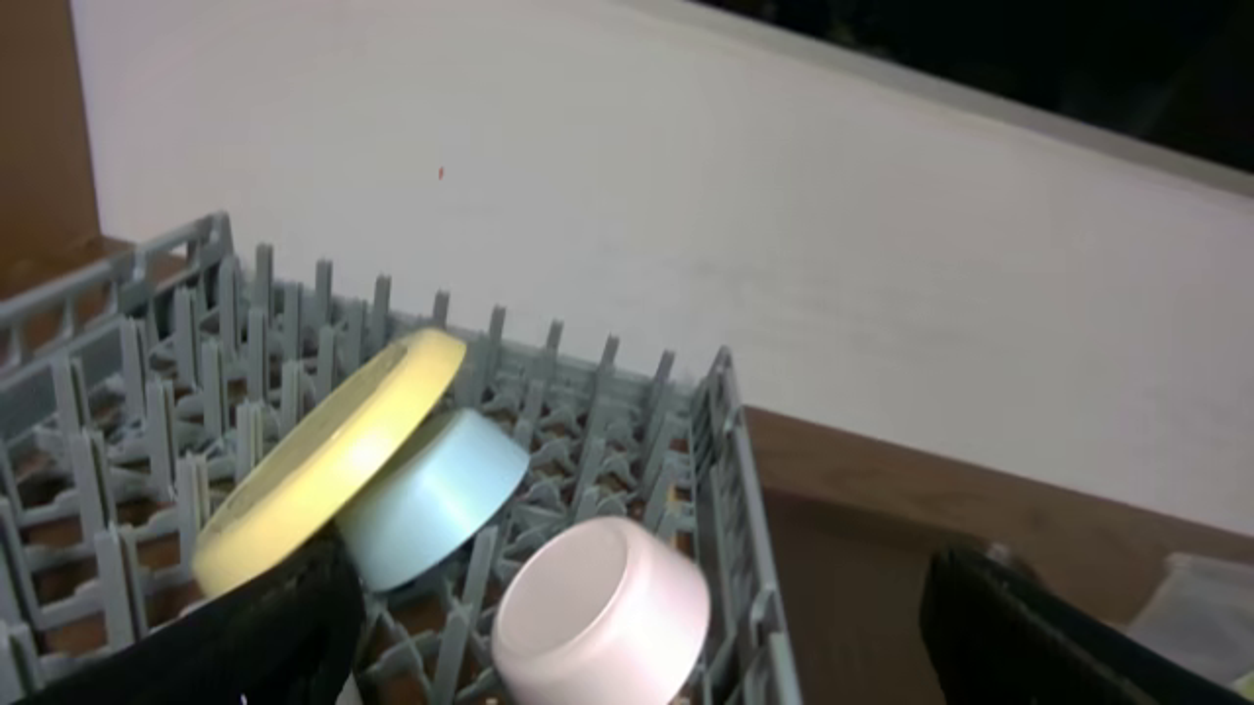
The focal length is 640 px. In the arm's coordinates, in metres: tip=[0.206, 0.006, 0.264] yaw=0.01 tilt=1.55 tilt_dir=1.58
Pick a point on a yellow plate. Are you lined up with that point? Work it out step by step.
Yellow plate: at (306, 478)
Going straight down, the gripper lands: below the image
Error right in the image ≈ -0.109 m
Error up in the image ≈ 0.152 m
Image right, in the arm's axes = (cos(yaw), sin(yaw)) = (cos(0.01), sin(0.01)) = (1.000, 0.010)
Image up, in the arm's axes = (-sin(yaw), cos(yaw)) = (-0.010, 1.000)
Move = error right × image right + error up × image up = -0.109 × (1.000, 0.010) + 0.152 × (-0.010, 1.000) = (-0.111, 0.151) m
New position = tip + move = (0.206, 0.006) + (-0.111, 0.151) = (0.095, 0.157) m
Length of the move = √((-0.111)² + 0.151²) = 0.187 m
Lined up (within 0.02 m)? 0.187 ≥ 0.02, so no
